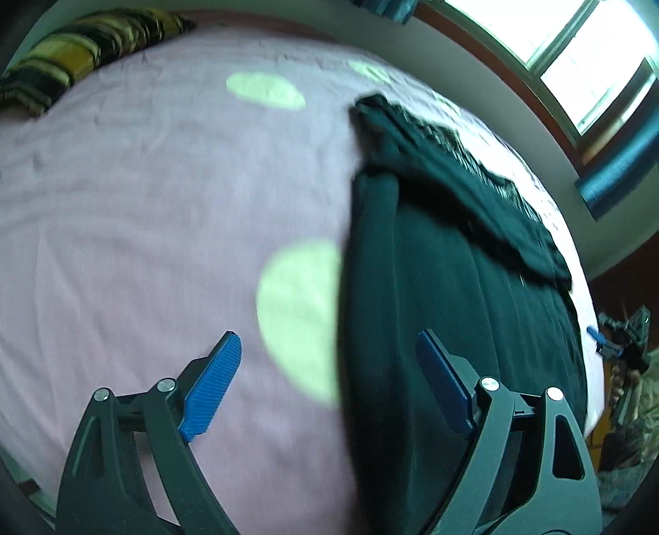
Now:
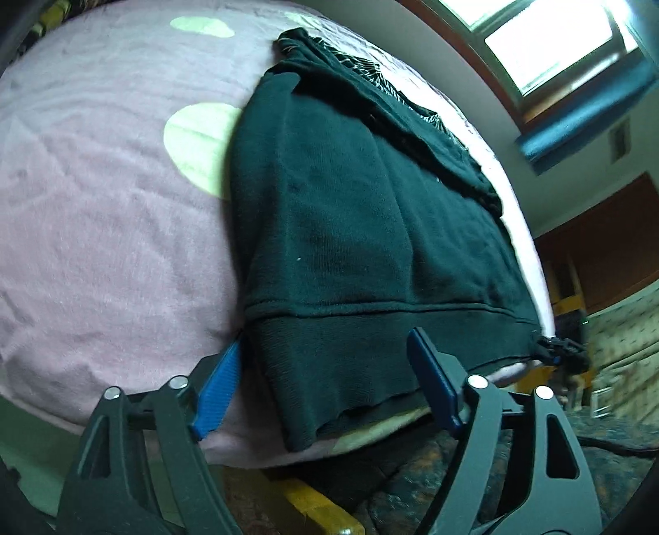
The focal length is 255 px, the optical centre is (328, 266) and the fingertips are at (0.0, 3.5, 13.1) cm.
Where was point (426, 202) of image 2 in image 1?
[515, 325]
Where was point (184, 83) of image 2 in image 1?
[264, 209]
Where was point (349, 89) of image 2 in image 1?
[449, 194]
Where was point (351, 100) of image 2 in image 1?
[449, 204]
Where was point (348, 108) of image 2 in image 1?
[445, 214]
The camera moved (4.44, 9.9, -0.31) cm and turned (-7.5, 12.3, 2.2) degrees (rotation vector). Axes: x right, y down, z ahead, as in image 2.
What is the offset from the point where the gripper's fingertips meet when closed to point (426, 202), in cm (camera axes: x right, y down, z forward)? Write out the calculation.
In image 1: (515, 325)
Lens distortion: too large to triangulate
Estimated depth: about 26.4 cm
Right of the camera: about 11.0 cm
Down from the camera: about -7.2 cm
From the fingertips = (right, down, depth) - fingertips = (11.0, -7.2, 26.4) - (0.0, 3.5, 13.1) = (11.0, -10.7, 13.3) cm
Would the fingertips close on that exact spot? no
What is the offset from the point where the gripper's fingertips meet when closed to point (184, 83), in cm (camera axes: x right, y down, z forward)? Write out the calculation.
In image 1: (264, 209)
Lens distortion: too large to triangulate
Estimated depth: about 14.7 cm
Right of the camera: about -12.2 cm
Down from the camera: about -15.5 cm
From the fingertips = (right, down, depth) - fingertips = (-12.2, -15.5, 14.7) - (0.0, 3.5, 13.1) = (-12.2, -19.0, 1.6) cm
Would the fingertips close on that exact spot? no
